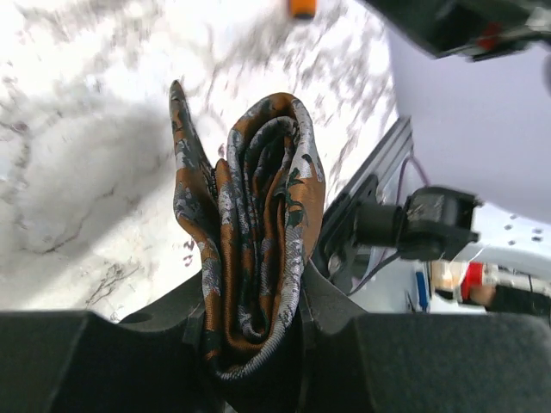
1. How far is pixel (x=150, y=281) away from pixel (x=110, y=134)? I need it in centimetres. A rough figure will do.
Approximately 10cm.
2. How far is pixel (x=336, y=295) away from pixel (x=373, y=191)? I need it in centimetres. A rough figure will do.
Approximately 47cm.
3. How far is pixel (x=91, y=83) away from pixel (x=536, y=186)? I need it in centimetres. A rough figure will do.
Approximately 74cm.
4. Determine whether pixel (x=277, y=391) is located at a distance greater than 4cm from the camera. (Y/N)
Y
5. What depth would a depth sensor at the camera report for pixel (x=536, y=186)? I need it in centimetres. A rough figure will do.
I'd say 63cm.
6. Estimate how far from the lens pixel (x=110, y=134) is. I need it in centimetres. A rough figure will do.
It's 20cm away.
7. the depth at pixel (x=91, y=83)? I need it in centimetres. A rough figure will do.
Around 19cm.
